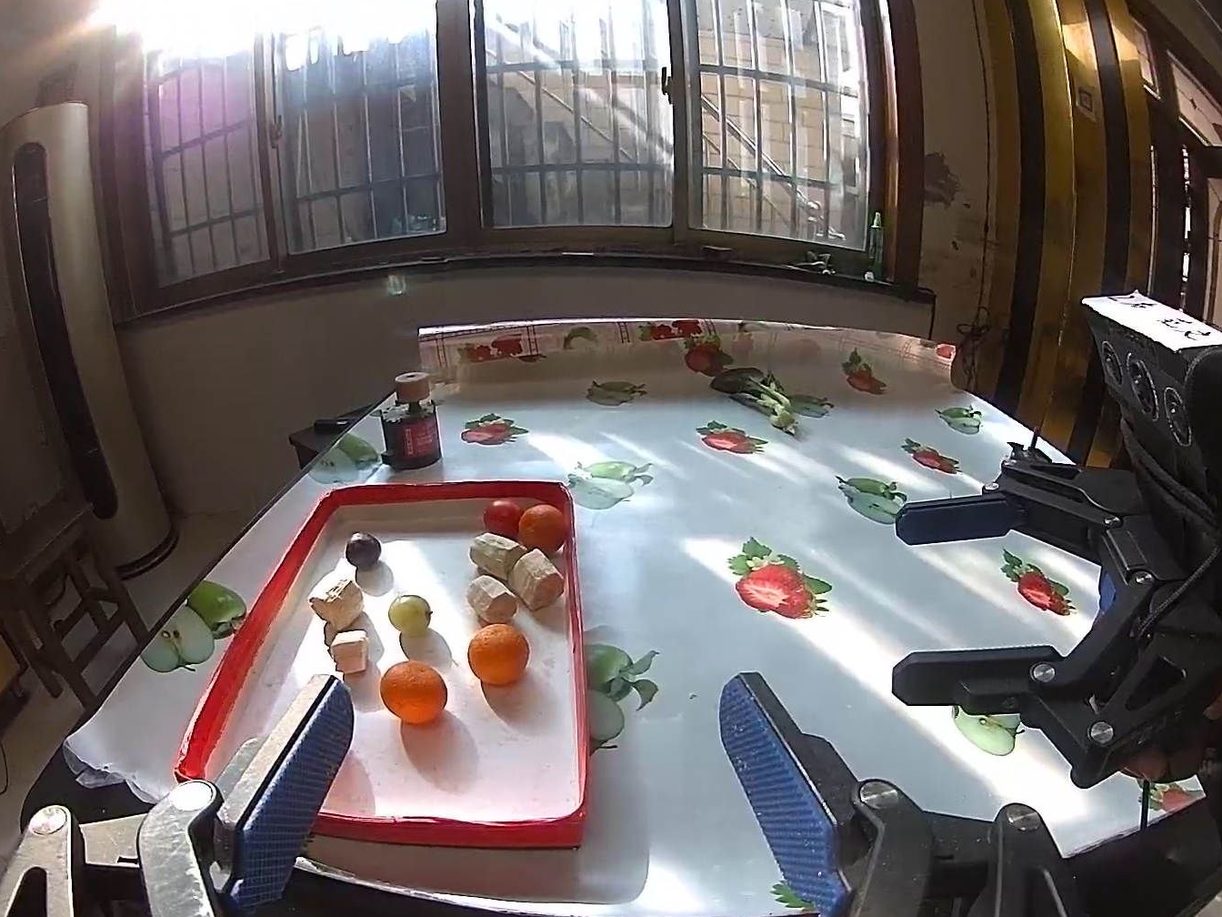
In the image, to move the green fruit at (408, 612) to the red tray at (495, 772), is the direction down or up? -> Down
Is the orange at (414, 690) wider than 8.5cm across? -> No
Relative to the green fruit at (408, 612), how far left/right, up/down and forward/back is the orange at (414, 690), using the camera's directions? -> Right: 2cm / down: 3cm / back: 7cm
